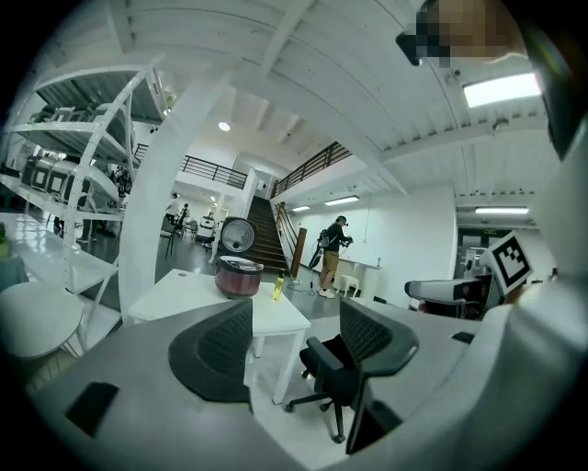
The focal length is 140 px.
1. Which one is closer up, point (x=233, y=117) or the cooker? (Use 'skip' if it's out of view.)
The cooker
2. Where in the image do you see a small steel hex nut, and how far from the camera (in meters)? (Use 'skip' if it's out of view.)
skip
